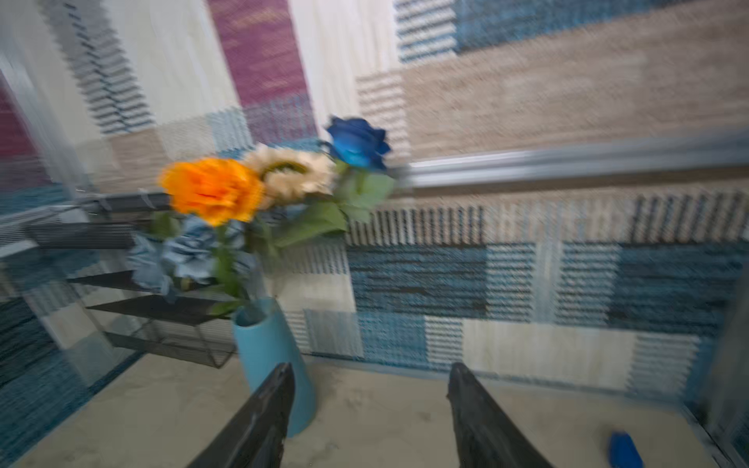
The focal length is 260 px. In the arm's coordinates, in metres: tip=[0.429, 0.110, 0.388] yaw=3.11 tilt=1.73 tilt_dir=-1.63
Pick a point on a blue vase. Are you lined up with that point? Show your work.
Blue vase: pixel (266, 345)
Going straight down, the gripper lands: below the image
Error right in the image ≈ -0.172 m
Error up in the image ≈ 0.251 m
Image right, in the arm's axes = (cos(yaw), sin(yaw)) = (cos(3.11), sin(3.11)) = (-1.000, 0.032)
Image up, in the arm's axes = (-sin(yaw), cos(yaw)) = (-0.032, -1.000)
Move = error right · image right + error up · image up = -0.172 · (-1.000, 0.032) + 0.251 · (-0.032, -1.000) = (0.164, -0.257) m
Target = tip + move = (0.429, 0.110) + (0.164, -0.257) = (0.593, -0.147) m
Distance to move = √(0.164² + (-0.257)²) = 0.305 m
Lined up (within 0.02 m)? 0.305 ≥ 0.02, so no
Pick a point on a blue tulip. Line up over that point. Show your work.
Blue tulip: pixel (360, 147)
Going straight down, the gripper lands: below the image
Error right in the image ≈ 0.003 m
Error up in the image ≈ 0.200 m
Image right, in the arm's axes = (cos(yaw), sin(yaw)) = (cos(3.11), sin(3.11)) = (-1.000, 0.032)
Image up, in the arm's axes = (-sin(yaw), cos(yaw)) = (-0.032, -1.000)
Move = error right · image right + error up · image up = 0.003 · (-1.000, 0.032) + 0.200 · (-0.032, -1.000) = (-0.009, -0.200) m
Target = tip + move = (0.429, 0.110) + (-0.009, -0.200) = (0.420, -0.090) m
Distance to move = √((-0.009)² + (-0.200)²) = 0.200 m
Lined up before the move (within 0.02 m)? 0.200 ≥ 0.02, so no
